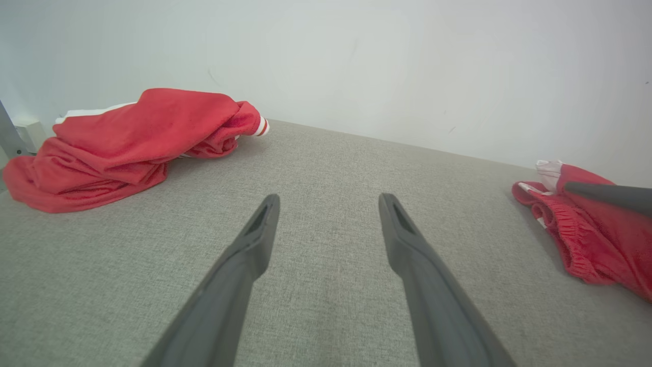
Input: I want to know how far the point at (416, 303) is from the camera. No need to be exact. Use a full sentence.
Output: The range from the camera to the point at (416, 303) is 7 centimetres.
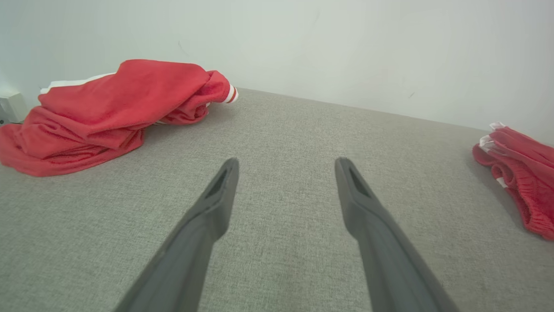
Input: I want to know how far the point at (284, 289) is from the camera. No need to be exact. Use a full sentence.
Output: The range from the camera to the point at (284, 289) is 17 centimetres.
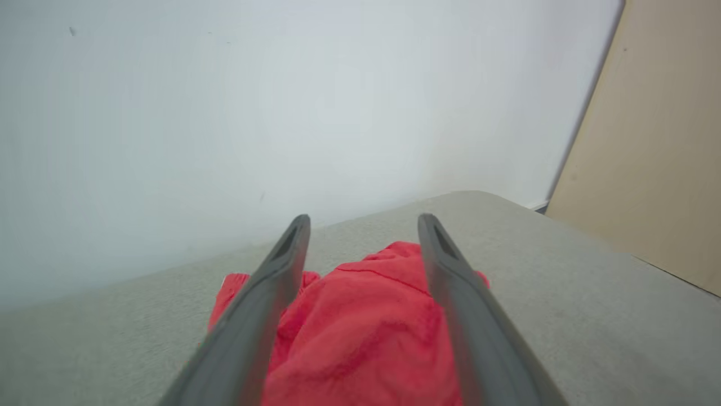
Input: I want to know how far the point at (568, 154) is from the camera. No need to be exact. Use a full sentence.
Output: The range from the camera to the point at (568, 154) is 112 centimetres.
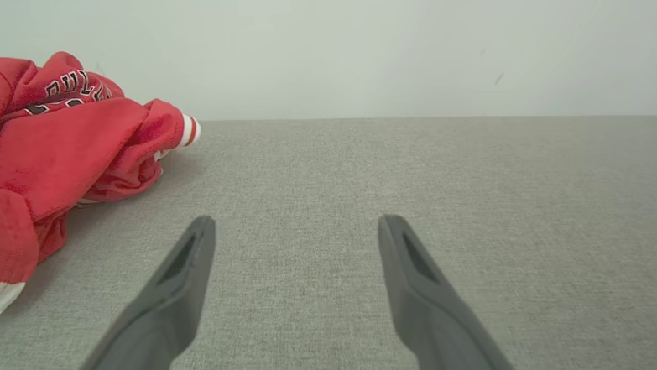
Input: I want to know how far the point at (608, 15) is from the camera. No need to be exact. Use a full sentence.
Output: The range from the camera to the point at (608, 15) is 60 centimetres.
